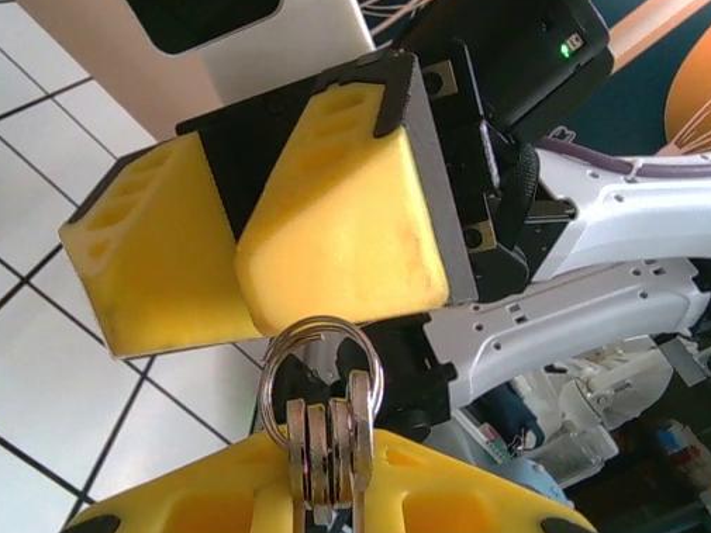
Depth reading at the key at pixel <321, 429> (centimeters)? A rough figure will do.
7
Could you estimate how far pixel <580, 162> is from the camera (centimeters)? A rough figure will do.
32
Distance from camera to pixel <624, 127> minus distance to pixel <401, 281>: what is it (centimeters)? A rough figure will do.
57
does the camera sit more than 5 centimetres from pixel <141, 220>
Answer yes or no.
yes
Which has more distance from the camera: pixel <292, 246> or pixel <185, 443>?
pixel <185, 443>
